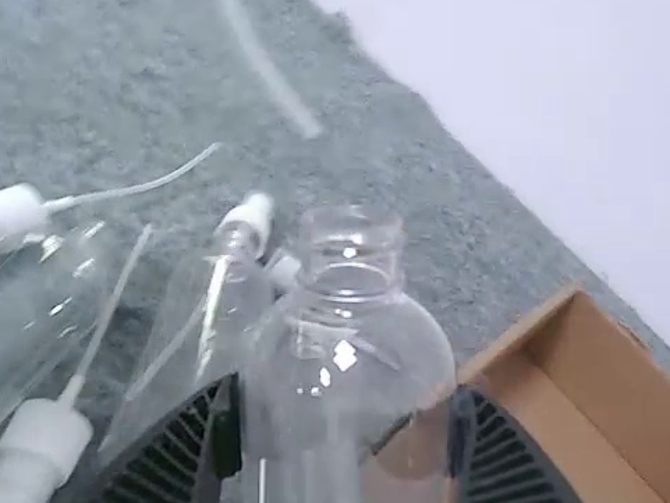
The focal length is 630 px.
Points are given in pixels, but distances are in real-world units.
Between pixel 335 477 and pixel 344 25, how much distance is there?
492mm

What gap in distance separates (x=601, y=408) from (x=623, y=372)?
0.086ft

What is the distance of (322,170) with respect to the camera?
38.1cm

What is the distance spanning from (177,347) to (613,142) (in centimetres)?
34.3

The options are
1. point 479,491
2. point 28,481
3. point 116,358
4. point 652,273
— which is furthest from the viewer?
point 652,273

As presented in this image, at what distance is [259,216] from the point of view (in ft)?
0.990

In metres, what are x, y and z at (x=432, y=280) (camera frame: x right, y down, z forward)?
(0.055, 0.017, 0.356)

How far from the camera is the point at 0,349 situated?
8.22 inches

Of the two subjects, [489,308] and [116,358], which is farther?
[489,308]

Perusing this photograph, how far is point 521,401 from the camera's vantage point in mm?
317

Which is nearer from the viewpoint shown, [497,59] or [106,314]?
[106,314]

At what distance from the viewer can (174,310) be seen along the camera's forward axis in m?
0.248

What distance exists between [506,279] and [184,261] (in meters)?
0.209

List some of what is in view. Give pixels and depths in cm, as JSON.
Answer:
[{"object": "bottle", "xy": [350, 321], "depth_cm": 11.9}]

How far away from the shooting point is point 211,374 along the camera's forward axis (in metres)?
0.234

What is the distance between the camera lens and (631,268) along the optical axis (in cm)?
44.6

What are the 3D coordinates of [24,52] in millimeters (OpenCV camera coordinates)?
(-162, -104, 333)

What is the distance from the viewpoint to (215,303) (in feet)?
0.832
